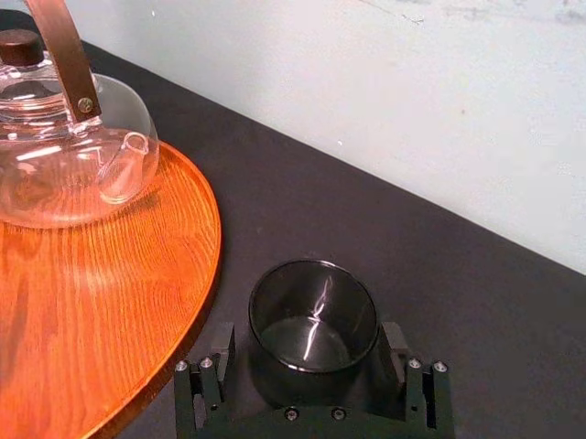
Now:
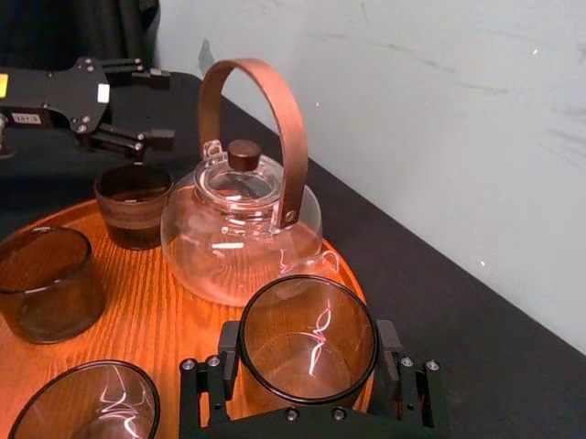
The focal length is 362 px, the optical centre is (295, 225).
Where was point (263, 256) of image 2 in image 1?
[73, 160]
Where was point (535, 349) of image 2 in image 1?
[390, 208]
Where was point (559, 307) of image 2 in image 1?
[408, 166]
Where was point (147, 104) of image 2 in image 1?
out of view
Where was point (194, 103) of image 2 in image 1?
hidden
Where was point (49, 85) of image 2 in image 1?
out of view
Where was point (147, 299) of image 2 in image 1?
out of view
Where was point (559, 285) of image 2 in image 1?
[404, 144]
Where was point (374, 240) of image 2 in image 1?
[233, 143]
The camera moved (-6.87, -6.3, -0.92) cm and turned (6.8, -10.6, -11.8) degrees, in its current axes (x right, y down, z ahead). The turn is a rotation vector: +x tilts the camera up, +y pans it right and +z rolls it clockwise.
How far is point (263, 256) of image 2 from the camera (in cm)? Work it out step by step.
In image 1: (73, 160)
Lens distortion: small
With the camera's turn undone = (73, 160) rotated by (-6.8, 10.6, 11.8) degrees = (171, 174)
Shift in x = 171 - 263 = -92 px
Pixels from centre = 171 - 295 = -124 px
Depth = (focal length × move right - pixels from centre × move ahead) / shift = (362 × (-6.87) - (-124) × (-0.92)) / (-92) = (-2486.94 - 114.08) / (-92) = -2601.02 / (-92) = 28.3 cm
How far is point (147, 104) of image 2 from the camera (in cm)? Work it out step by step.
In image 1: out of view, so can't triangulate
Depth ≈ 64.3 cm
